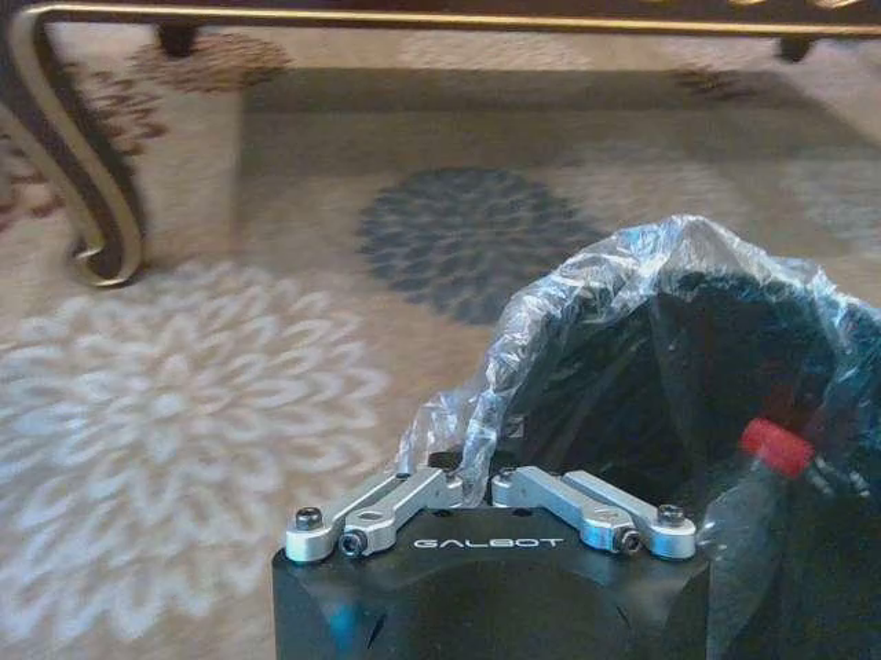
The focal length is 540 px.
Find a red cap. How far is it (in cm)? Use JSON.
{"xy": [768, 433], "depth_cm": 22.2}
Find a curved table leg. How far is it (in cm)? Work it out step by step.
Position in the image: (44, 116)
Edge pixels: (34, 163), (99, 129)
Span in the image = sqrt((99 - 34)**2 + (163 - 129)**2) = 73 px
Real span ~ 7.1 cm
Depth = focal length * real span / span in the image = 540 * 7.1 / 73 = 52.5 cm
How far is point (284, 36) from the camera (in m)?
1.228
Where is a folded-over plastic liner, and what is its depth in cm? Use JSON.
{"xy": [628, 370], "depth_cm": 22.0}
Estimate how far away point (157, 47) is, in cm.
112.2
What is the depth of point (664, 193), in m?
0.935
